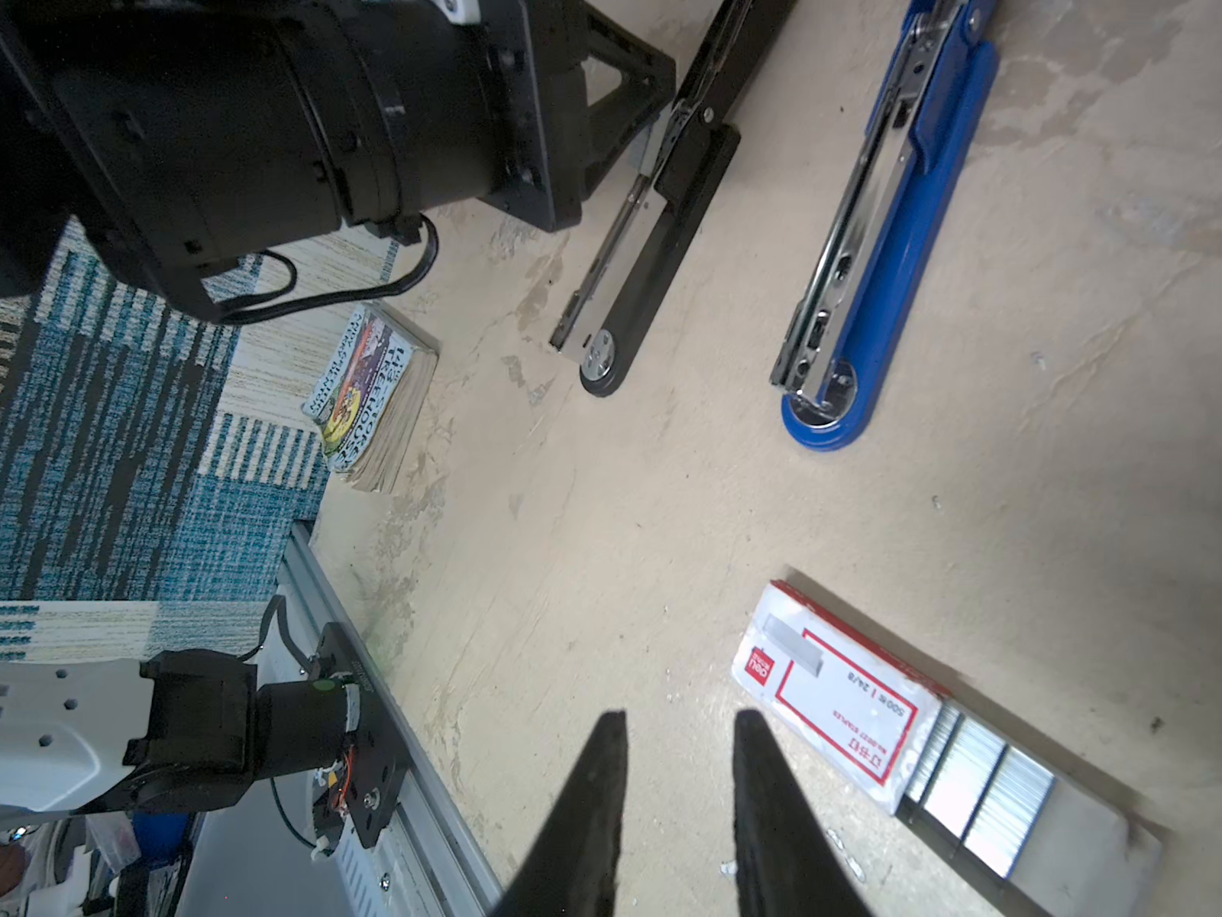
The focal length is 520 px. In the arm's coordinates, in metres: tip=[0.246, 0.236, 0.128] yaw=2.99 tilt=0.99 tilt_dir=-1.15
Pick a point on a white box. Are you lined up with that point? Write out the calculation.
White box: pixel (835, 690)
Where the gripper would land if it went straight down: (872, 693)
Offset right in the image ≈ -0.012 m
Offset up in the image ≈ 0.000 m
Image right, in the arm's axes = (cos(yaw), sin(yaw)) = (cos(2.99), sin(2.99)) = (-0.989, 0.151)
Image up, in the arm's axes = (-sin(yaw), cos(yaw)) = (-0.151, -0.989)
Move = offset right × image right + offset up × image up = -0.012 × (-0.989, 0.151) + 0.000 × (-0.151, -0.989) = (0.012, -0.002) m
New position = tip + move = (0.246, 0.236) + (0.012, -0.002) = (0.258, 0.234) m
Length of the move = √(0.012² + (-0.002)²) = 0.012 m
Lined up (within 0.02 m)? 0.012 < 0.02, so yes
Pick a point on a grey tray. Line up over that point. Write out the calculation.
Grey tray: pixel (1097, 845)
Where the gripper would land if it went straight down: (872, 693)
Offset right in the image ≈ 0.053 m
Offset up in the image ≈ -0.033 m
Image right, in the arm's axes = (cos(yaw), sin(yaw)) = (cos(2.99), sin(2.99)) = (-0.989, 0.151)
Image up, in the arm's axes = (-sin(yaw), cos(yaw)) = (-0.151, -0.989)
Move = offset right × image right + offset up × image up = 0.053 × (-0.989, 0.151) + (-0.033) × (-0.151, -0.989) = (-0.047, 0.041) m
New position = tip + move = (0.246, 0.236) + (-0.047, 0.041) = (0.199, 0.277) m
Length of the move = √((-0.047)² + 0.041²) = 0.062 m
Lined up before moving (within 0.02 m)? 0.062 ≥ 0.02, so no
